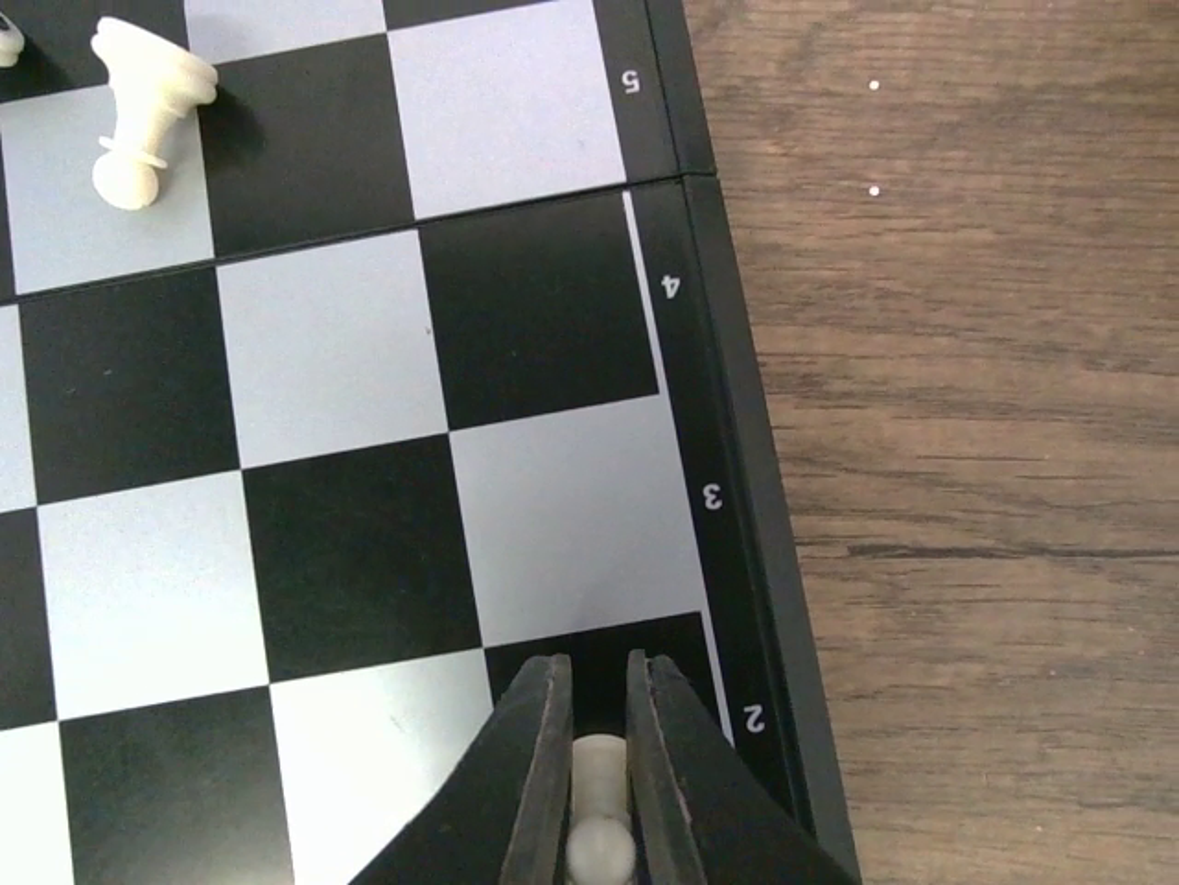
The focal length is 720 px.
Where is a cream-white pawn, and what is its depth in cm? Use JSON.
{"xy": [161, 82], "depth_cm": 10.1}
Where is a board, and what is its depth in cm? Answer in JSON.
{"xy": [387, 415], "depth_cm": 10.7}
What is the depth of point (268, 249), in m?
0.110
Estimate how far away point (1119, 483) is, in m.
0.118
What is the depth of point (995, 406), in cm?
12.0
